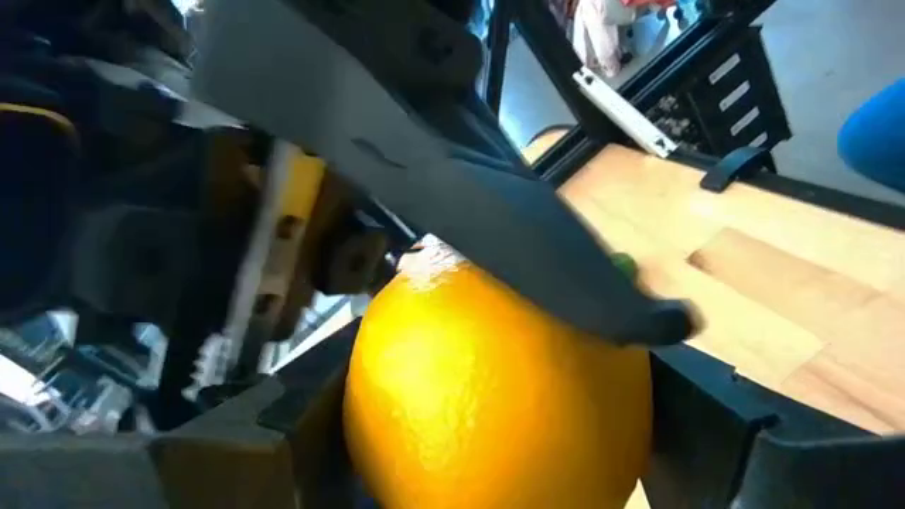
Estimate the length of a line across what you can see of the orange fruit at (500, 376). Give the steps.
Physical size ≈ 4.8 cm
Edge pixels: (348, 376), (649, 376)
Size in the image = 649 - 348 = 301 px
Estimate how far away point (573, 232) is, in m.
0.066
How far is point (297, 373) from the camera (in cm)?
7.3
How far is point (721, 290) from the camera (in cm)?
35.4
